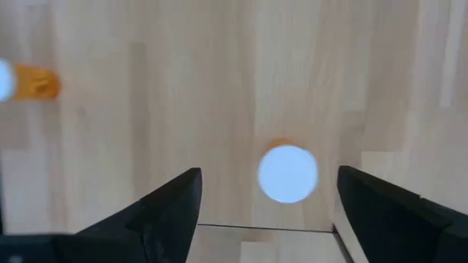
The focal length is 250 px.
the bottle near <29, 82> L/R of the jaws	Left
the white cap near <288, 172> lateral offset from jaws	Right: 2 cm
Up/down to aim the jaws at the bottle near <29, 82> (camera frame)	Up
the bottle near <29, 82> along-axis offset from fingertips	18 cm
the white cap near <288, 172> approach depth from the fingertips	8 cm
